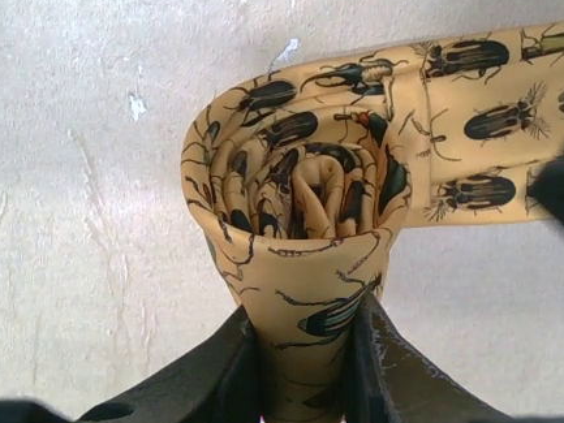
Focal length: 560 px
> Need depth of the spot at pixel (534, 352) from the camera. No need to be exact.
22 cm
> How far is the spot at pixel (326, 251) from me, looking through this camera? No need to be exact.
11 cm
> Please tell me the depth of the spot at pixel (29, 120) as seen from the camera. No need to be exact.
20 cm
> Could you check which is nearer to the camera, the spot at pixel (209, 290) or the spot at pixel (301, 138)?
the spot at pixel (301, 138)
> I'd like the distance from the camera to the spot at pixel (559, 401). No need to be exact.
23 cm
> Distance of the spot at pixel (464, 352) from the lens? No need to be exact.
23 cm
